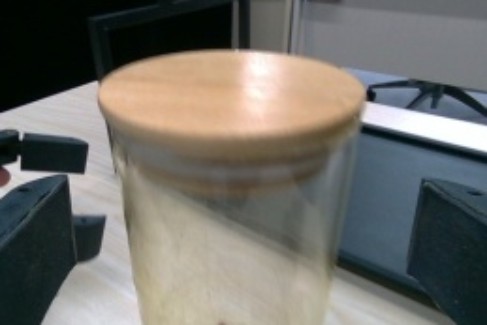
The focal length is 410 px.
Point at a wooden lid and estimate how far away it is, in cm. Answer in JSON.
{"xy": [213, 106], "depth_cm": 9.0}
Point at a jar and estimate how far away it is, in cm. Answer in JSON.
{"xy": [234, 123], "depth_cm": 8.2}
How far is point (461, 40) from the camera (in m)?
1.428
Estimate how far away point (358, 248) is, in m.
0.269
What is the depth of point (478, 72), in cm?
143.6
